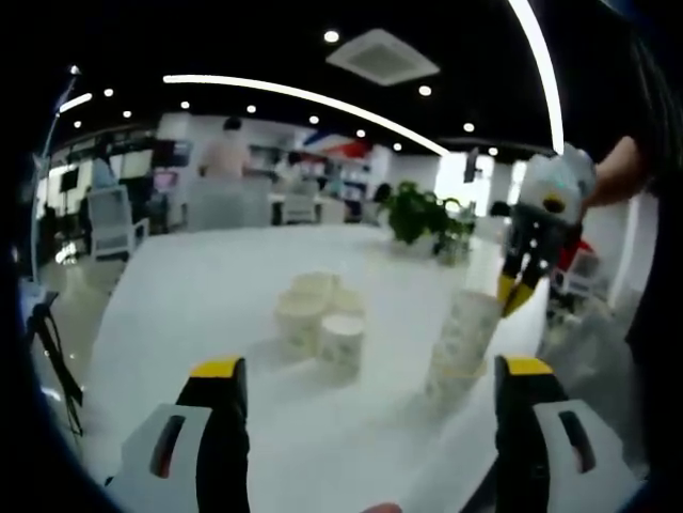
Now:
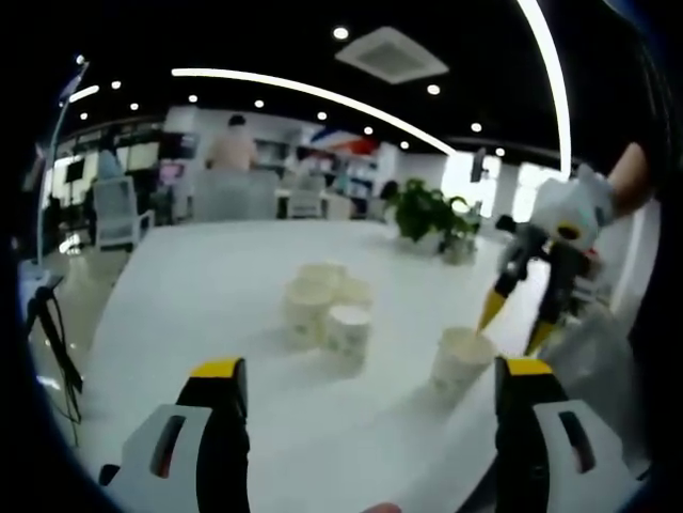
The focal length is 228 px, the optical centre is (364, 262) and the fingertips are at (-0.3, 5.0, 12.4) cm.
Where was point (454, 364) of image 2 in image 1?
[447, 370]
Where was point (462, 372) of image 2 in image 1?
[456, 379]
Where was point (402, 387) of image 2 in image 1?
[397, 394]
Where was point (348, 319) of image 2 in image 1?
[341, 330]
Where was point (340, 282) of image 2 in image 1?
[334, 292]
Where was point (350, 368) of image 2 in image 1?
[345, 377]
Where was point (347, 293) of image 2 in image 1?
[340, 303]
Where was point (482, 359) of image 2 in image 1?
[476, 367]
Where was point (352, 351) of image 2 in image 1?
[346, 361]
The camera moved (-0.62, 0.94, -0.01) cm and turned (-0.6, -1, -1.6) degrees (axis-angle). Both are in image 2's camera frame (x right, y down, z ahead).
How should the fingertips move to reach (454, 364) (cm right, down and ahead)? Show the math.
Match in image 1: (447, 370)
Lens distortion: too large to triangulate
Depth: about 21.2 cm
Right of the camera: about 9.6 cm
Down from the camera: about 10.9 cm
Offset = (right, down, depth) - fingertips = (9.6, 10.9, 21.2) - (-0.3, 5.0, 12.4) = (9.9, 5.9, 8.8) cm
Would the fingertips close on that exact spot? no
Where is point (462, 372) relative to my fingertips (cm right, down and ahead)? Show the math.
Match in image 1: (456, 379)
Lens distortion: too large to triangulate
Depth: about 20.8 cm
Right of the camera: about 10.5 cm
Down from the camera: about 11.8 cm
Offset = (right, down, depth) - fingertips = (10.5, 11.8, 20.8) - (-0.3, 5.0, 12.4) = (10.8, 6.8, 8.4) cm
Would the fingertips close on that exact spot? no
